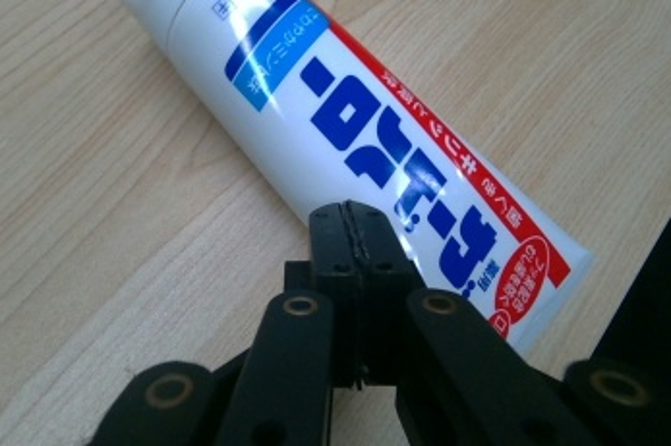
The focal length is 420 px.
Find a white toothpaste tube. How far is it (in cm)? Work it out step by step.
Location: (335, 130)
Edge pixels: (289, 201), (398, 82)
Span in pixels = √((398 − 289)² + (201 − 82)²) = 161 px
True span ≈ 4.3 cm
Depth = focal length × true span / span in pixels = 420 × 4.3 / 161 = 11.2 cm
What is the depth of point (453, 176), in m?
0.102
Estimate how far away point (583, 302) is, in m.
0.126
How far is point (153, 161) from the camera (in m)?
0.130
